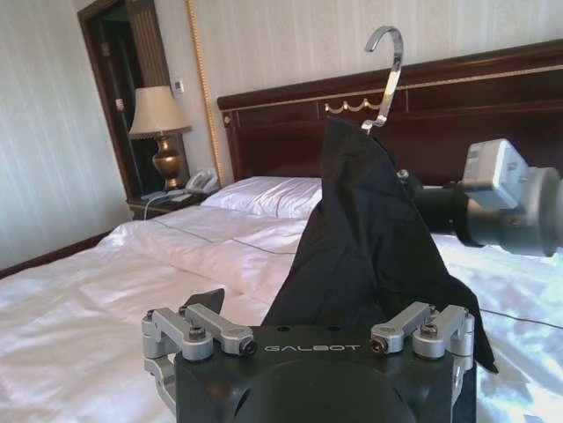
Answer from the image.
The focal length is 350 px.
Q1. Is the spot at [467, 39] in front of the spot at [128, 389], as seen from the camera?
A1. No

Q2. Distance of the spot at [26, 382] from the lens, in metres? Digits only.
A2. 0.75

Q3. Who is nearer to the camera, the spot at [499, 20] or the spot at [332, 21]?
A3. spot at [499, 20]

